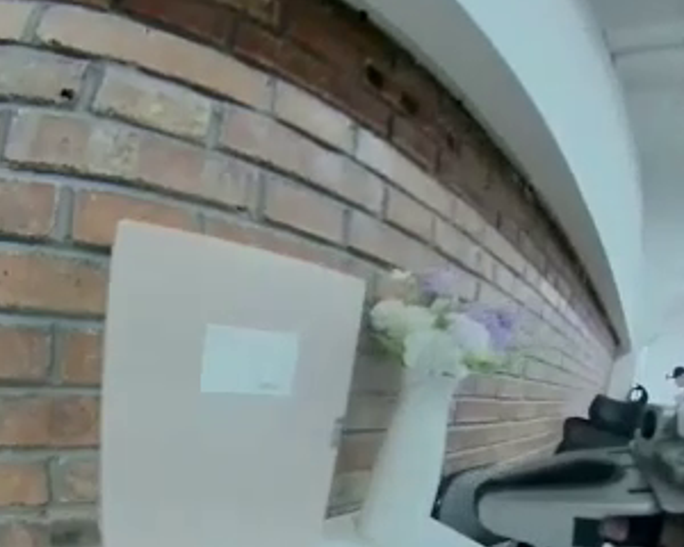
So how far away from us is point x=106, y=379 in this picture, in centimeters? 19.6 centimeters
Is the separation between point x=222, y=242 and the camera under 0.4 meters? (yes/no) yes
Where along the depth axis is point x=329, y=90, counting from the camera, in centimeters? 45.1 centimeters
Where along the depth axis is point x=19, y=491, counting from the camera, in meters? 0.174 meters
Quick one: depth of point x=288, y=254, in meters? 0.393 meters
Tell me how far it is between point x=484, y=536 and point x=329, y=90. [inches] 32.4 inches
